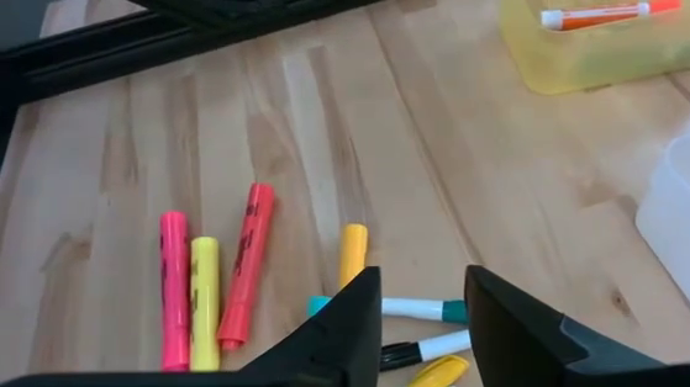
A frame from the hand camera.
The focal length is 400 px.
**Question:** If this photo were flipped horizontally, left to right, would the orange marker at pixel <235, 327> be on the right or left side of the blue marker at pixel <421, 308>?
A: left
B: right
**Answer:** B

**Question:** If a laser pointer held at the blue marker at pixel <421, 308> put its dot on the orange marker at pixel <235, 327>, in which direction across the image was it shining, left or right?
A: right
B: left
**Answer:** B

